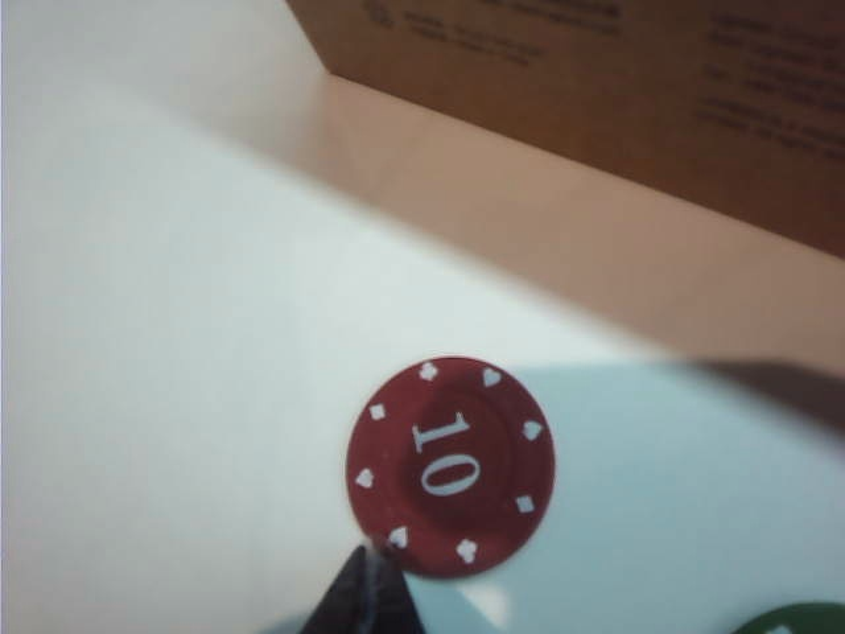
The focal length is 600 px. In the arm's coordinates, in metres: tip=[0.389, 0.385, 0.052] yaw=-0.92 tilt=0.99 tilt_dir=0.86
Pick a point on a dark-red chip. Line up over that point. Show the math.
Dark-red chip: pixel (449, 465)
Spot straight below the gripper: (399, 551)
Offset right in the image ≈ 0.009 m
Offset up in the image ≈ 0.015 m
Image right, in the arm's axes = (cos(yaw), sin(yaw)) = (cos(-0.92), sin(-0.92)) = (0.606, -0.796)
Image up, in the arm's axes = (-sin(yaw), cos(yaw)) = (0.796, 0.606)
Move = offset right × image right + offset up × image up = 0.009 × (0.606, -0.796) + 0.015 × (0.796, 0.606) = (0.017, 0.002) m
Goal = tip + move = (0.389, 0.385) + (0.017, 0.002) = (0.406, 0.387) m
Length of the move = √(0.017² + 0.002²) = 0.017 m
Lined up before the move (within 0.02 m)? 0.017 < 0.02, so yes
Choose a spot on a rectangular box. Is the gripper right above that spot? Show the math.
Rectangular box: pixel (594, 79)
Spot straight below the gripper: (399, 551)
Offset right in the image ≈ 0.040 m
Offset up in the image ≈ 0.071 m
Image right, in the arm's axes = (cos(yaw), sin(yaw)) = (cos(-0.92), sin(-0.92)) = (0.606, -0.796)
Image up, in the arm's axes = (-sin(yaw), cos(yaw)) = (0.796, 0.606)
Move = offset right × image right + offset up × image up = 0.040 × (0.606, -0.796) + 0.071 × (0.796, 0.606) = (0.081, 0.011) m
Goal = tip + move = (0.389, 0.385) + (0.081, 0.011) = (0.470, 0.396) m
Length of the move = √(0.081² + 0.011²) = 0.082 m
Lined up (within 0.02 m)? 0.082 ≥ 0.02, so no
